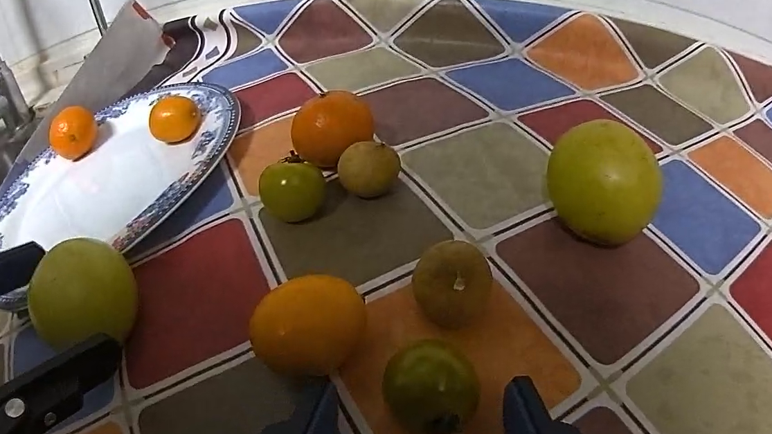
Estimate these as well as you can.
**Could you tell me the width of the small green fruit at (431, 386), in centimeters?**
2.7 cm

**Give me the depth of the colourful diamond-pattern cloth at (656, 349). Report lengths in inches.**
5.6 in

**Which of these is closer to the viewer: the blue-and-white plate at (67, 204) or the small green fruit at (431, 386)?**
The small green fruit

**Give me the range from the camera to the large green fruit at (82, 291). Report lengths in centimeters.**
11.6 cm

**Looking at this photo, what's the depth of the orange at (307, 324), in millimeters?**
123 mm

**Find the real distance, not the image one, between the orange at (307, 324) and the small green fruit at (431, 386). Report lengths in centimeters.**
4.1 cm

